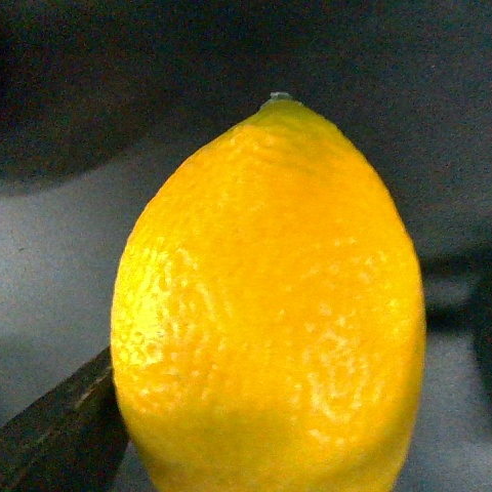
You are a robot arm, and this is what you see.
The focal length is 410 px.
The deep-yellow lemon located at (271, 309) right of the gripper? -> no
